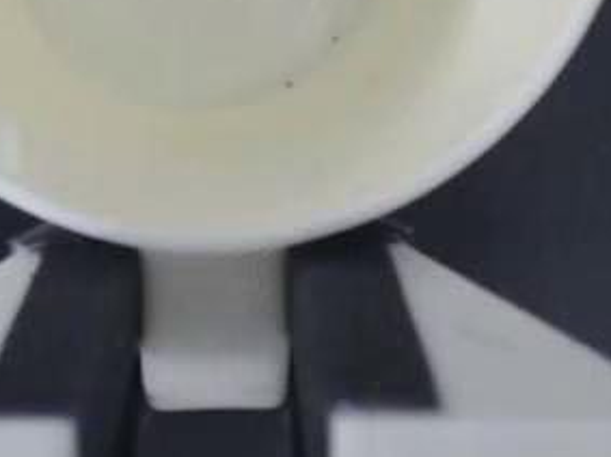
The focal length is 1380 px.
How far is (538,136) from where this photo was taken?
22.4 cm

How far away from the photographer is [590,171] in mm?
226

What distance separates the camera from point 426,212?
0.738ft

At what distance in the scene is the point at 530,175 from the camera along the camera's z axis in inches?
8.87

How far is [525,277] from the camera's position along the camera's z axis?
22.8 cm
